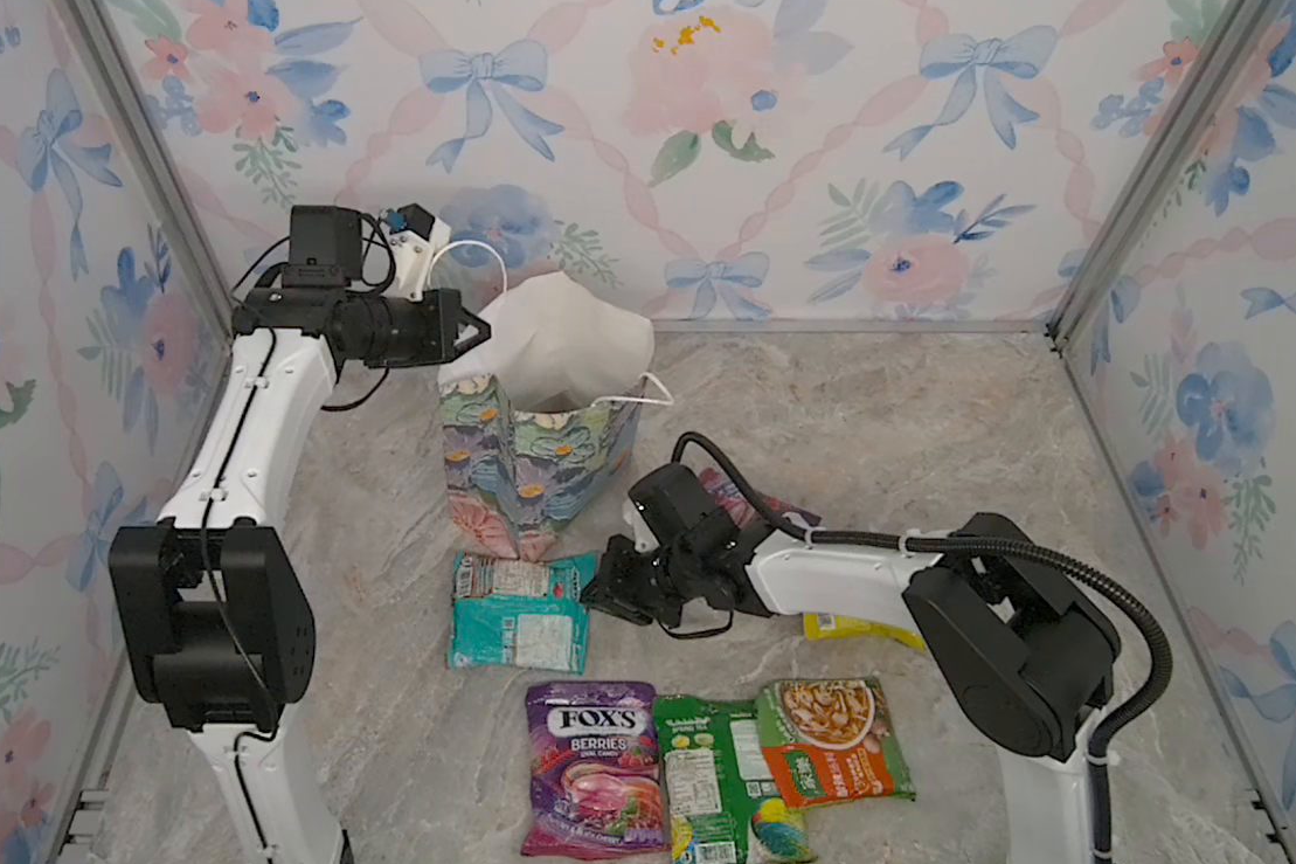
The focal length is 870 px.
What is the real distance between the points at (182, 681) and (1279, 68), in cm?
113.5
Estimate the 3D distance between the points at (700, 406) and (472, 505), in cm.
34.2
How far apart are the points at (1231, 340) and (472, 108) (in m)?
0.885
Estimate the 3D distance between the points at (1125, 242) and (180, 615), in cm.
114.3
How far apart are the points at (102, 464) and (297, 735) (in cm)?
55.4
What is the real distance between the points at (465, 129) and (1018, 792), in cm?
86.5
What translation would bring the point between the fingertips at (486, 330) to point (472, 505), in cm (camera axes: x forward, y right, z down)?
9.9, -2.8, 18.8
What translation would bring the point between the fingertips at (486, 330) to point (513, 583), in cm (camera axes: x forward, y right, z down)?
5.8, 2.2, 26.8
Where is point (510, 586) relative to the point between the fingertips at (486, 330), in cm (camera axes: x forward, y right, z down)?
5.5, 1.8, 27.0
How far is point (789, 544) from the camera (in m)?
0.688
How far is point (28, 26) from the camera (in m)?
0.838
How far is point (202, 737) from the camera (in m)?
0.548
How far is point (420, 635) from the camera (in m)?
0.942
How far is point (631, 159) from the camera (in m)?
1.073
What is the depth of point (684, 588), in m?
0.817
